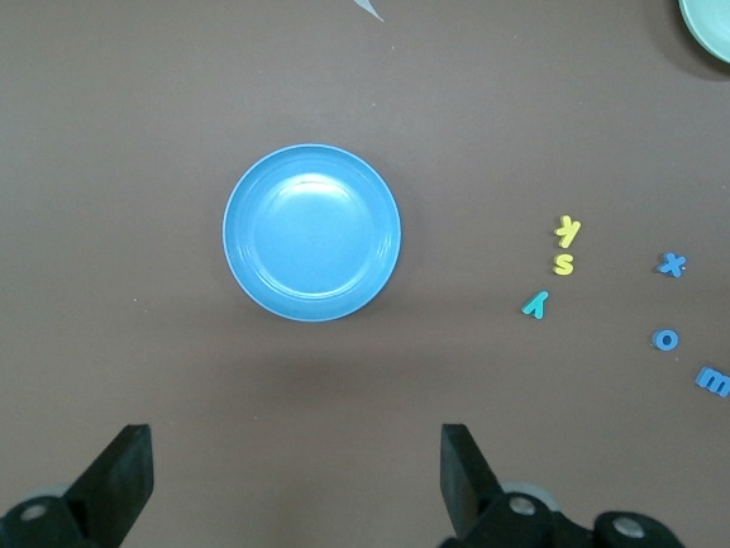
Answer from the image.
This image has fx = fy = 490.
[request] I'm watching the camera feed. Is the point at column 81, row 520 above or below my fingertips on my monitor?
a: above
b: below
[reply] b: below
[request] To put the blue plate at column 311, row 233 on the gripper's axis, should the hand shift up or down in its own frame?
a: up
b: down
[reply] a: up
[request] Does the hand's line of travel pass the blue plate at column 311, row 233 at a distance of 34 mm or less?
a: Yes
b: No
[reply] b: No
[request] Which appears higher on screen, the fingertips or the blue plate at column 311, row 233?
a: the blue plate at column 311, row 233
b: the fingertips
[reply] a: the blue plate at column 311, row 233
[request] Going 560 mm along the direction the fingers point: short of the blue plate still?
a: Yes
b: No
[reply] b: No
